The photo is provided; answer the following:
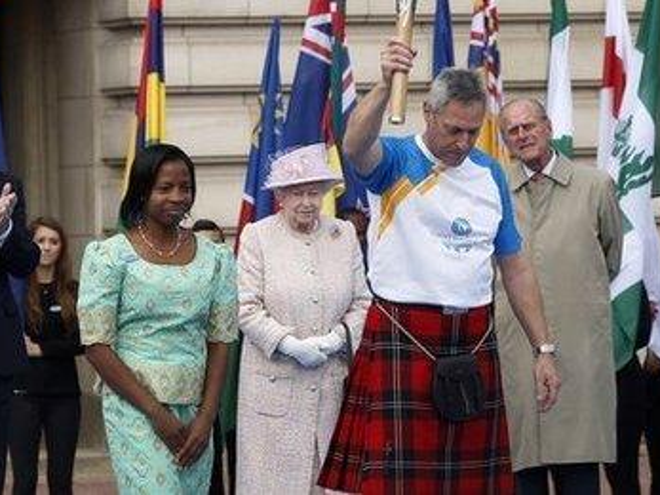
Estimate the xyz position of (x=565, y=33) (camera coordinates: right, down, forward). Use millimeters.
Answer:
(1181, -1072, 18705)

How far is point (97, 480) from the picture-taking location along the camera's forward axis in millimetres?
20990

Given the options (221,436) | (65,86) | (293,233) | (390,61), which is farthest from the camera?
(65,86)

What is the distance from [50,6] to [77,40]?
0.54 m

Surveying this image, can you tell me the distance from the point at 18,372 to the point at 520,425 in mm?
2170

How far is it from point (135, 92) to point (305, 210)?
6.95 m

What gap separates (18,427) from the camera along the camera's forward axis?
18.3m

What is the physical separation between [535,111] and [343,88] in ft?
13.5

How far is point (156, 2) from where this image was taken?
61.0ft

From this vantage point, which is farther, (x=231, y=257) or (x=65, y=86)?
(x=65, y=86)

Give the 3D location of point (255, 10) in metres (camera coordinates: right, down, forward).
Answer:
(-0.43, -1.38, 21.70)

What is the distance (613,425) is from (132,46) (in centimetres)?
697

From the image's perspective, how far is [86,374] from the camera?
22.0m

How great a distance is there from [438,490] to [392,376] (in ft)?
1.42

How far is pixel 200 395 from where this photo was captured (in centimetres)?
1327

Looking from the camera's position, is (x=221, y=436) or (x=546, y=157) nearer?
(x=546, y=157)

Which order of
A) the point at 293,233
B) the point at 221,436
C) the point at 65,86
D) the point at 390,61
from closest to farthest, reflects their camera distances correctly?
1. the point at 390,61
2. the point at 293,233
3. the point at 221,436
4. the point at 65,86

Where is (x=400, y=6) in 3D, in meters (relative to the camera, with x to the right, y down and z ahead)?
(0.24, -0.83, 12.81)

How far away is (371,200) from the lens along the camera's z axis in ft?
52.1

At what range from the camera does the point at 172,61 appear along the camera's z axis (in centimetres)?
2158

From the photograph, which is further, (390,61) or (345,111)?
(345,111)

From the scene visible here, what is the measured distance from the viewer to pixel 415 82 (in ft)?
72.0

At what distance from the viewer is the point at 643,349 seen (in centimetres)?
1746
